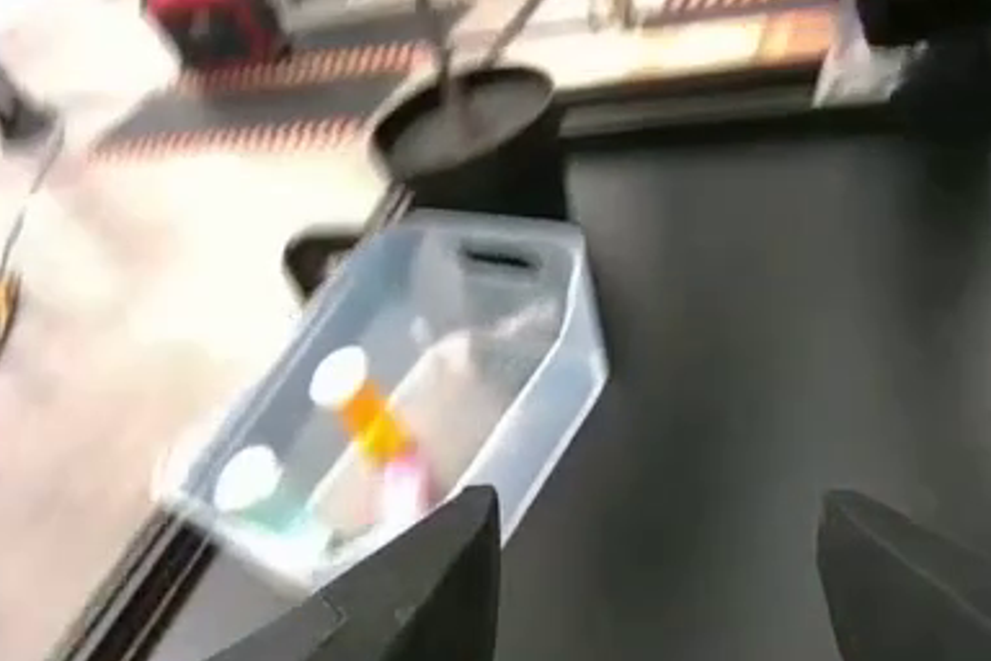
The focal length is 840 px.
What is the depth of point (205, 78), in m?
3.506
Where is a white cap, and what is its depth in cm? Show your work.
Location: (341, 370)
Edge pixels: (314, 402), (363, 352)
Size in pixels = √((363 − 314)² + (402 − 352)²) = 70 px
Actual size ≈ 3.4 cm
Depth = focal length × actual size / size in pixels = 840 × 3.4 / 70 = 40.8 cm
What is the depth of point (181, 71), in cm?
365.7
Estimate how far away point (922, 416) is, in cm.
37.8
